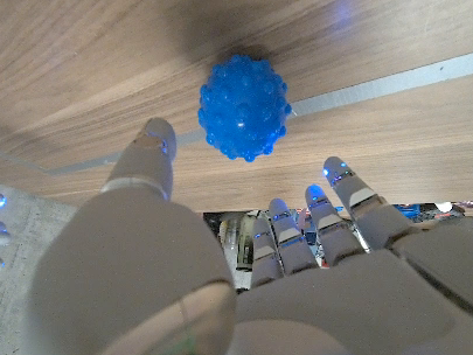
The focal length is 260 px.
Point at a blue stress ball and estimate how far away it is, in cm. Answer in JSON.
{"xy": [244, 108], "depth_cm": 16.2}
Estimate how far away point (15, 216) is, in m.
0.650
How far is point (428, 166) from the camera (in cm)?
30.5
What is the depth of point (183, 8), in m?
0.160
